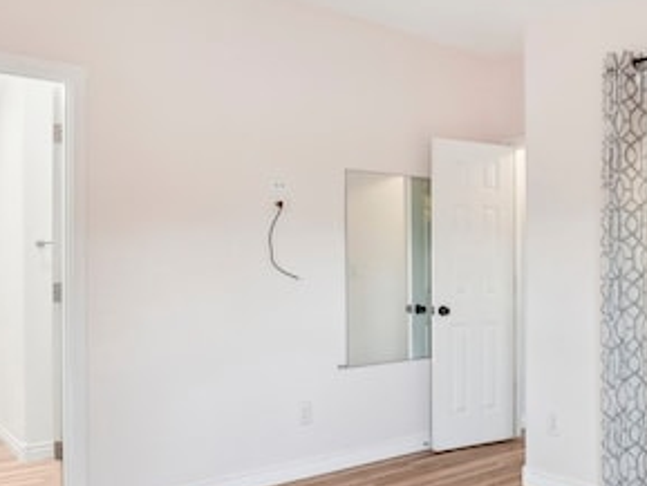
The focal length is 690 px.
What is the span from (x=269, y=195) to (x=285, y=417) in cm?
127

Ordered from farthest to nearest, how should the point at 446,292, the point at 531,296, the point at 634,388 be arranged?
the point at 446,292, the point at 531,296, the point at 634,388

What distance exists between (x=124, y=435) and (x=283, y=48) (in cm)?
224

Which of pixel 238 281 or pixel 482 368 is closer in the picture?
pixel 238 281

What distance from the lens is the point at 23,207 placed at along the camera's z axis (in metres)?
4.97

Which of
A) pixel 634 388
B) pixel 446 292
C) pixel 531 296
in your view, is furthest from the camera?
pixel 446 292

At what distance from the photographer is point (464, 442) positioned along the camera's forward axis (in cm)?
454

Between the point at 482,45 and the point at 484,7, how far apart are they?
33.0 inches

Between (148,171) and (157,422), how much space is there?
1.26m

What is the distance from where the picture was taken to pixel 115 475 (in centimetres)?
353

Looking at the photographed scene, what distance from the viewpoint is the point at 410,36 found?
4.54 m

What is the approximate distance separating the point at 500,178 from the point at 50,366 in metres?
3.24

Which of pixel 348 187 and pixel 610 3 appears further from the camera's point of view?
pixel 348 187

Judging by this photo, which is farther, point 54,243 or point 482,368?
point 482,368

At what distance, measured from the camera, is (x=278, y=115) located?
405 cm

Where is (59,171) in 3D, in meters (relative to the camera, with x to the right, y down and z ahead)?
(-1.22, -0.34, 3.57)

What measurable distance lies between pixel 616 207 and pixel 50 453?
3922 millimetres

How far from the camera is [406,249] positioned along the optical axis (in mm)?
4604

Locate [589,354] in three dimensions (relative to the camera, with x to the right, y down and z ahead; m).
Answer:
(1.42, 0.60, 3.47)

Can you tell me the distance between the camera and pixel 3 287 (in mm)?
5542

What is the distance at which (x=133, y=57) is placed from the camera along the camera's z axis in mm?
3644

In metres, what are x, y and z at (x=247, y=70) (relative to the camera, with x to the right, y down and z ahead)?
(-0.39, -0.94, 3.95)

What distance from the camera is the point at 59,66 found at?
344 cm
